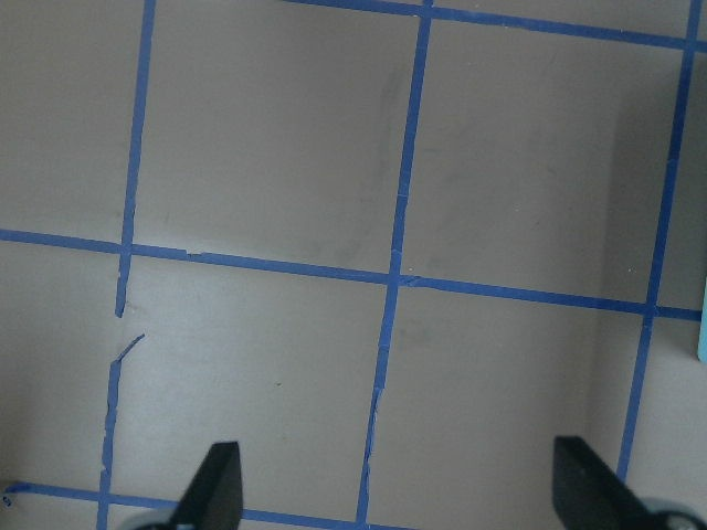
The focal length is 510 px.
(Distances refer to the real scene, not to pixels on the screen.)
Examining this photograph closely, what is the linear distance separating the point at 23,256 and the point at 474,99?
43.4cm

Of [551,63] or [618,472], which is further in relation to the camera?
[618,472]

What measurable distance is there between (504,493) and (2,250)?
20.48 inches

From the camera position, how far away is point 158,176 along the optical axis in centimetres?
46.2

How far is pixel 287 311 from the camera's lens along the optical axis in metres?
0.47

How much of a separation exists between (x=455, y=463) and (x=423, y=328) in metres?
0.13

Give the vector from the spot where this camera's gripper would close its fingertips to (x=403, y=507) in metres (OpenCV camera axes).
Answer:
(0.031, 0.175, 0.327)

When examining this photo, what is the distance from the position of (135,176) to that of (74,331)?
6.14 inches

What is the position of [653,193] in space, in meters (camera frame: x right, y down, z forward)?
(0.266, -0.062, 0.462)

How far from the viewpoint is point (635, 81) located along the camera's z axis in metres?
0.45

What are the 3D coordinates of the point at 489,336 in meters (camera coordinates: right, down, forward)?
(0.120, 0.069, 0.473)

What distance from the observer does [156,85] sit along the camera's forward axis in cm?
45.5

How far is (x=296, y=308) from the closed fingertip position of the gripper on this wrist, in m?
0.32

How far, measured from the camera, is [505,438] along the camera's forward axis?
0.48 metres

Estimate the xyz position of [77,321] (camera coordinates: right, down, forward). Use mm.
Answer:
(-262, 56, 472)

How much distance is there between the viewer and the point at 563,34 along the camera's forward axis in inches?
17.78

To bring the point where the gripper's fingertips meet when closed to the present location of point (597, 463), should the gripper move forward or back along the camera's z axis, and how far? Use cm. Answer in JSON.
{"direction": "back", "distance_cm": 3.3}

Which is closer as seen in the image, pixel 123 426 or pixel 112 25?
pixel 112 25

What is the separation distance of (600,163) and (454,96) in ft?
0.48

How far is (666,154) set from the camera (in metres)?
0.46

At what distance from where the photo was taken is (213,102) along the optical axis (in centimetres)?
45.6

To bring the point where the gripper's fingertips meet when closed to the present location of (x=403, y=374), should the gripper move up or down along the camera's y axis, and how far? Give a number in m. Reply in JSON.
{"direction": "down", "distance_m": 0.046}

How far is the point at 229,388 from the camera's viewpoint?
1.567 ft

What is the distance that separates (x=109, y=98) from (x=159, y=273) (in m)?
0.16
